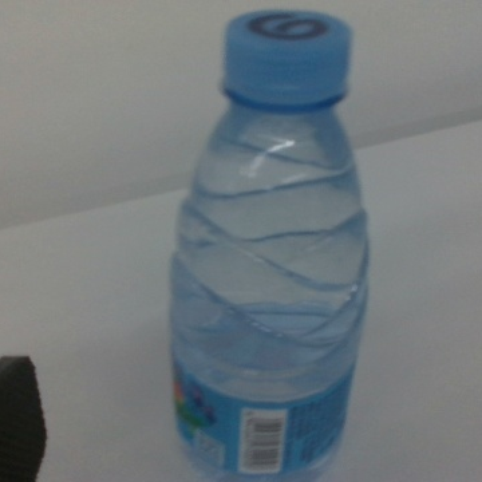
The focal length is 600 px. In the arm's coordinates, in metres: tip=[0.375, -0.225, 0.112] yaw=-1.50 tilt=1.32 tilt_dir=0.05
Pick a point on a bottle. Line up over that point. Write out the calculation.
Bottle: at (272, 269)
Spot straight below the gripper: below the picture
Error right in the picture ≈ 0.003 m
Error up in the picture ≈ 0.055 m
Picture right, in the arm's axes = (cos(yaw), sin(yaw)) = (cos(-1.50), sin(-1.50)) = (0.071, -0.997)
Picture up, in the arm's axes = (-sin(yaw), cos(yaw)) = (0.997, 0.071)
Move = error right × picture right + error up × picture up = 0.003 × (0.071, -0.997) + 0.055 × (0.997, 0.071) = (0.055, 0.001) m
Target = tip + move = (0.375, -0.225) + (0.055, 0.001) = (0.430, -0.224) m
Length of the move = √(0.055² + 0.001²) = 0.055 m
Lined up to begin with (within 0.02 m)? 0.055 ≥ 0.02, so no
